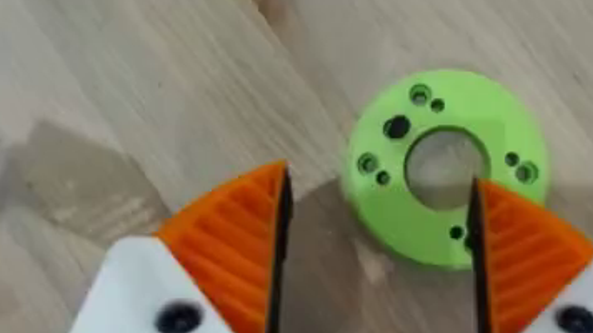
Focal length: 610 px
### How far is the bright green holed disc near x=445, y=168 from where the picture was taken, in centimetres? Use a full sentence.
The bright green holed disc near x=445, y=168 lies at roughly 27.7 centimetres from the camera.

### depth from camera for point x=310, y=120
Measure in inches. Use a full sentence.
The distance from the camera to point x=310, y=120 is 11.5 inches.

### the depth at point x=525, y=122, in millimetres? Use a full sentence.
The distance from the camera to point x=525, y=122 is 257 millimetres.

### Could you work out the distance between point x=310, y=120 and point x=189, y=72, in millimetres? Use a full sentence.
The real-world distance between point x=310, y=120 and point x=189, y=72 is approximately 64 millimetres.

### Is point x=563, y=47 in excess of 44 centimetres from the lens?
no

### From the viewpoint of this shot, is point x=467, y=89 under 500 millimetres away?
yes

